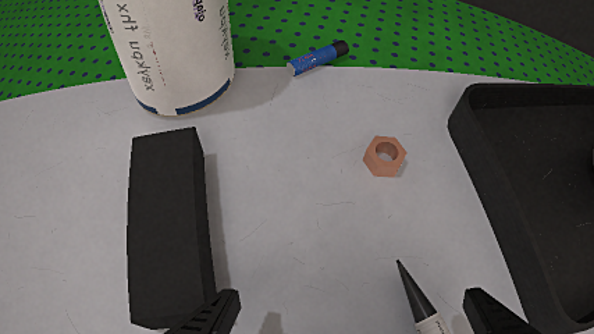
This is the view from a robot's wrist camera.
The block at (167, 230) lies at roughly 13.3 centimetres from the camera.
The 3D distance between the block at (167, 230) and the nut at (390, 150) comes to 11.9 centimetres.
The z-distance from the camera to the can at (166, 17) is 13.8 centimetres.
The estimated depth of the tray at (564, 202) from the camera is 17.0 centimetres.
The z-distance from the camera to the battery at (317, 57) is 21.4 centimetres.
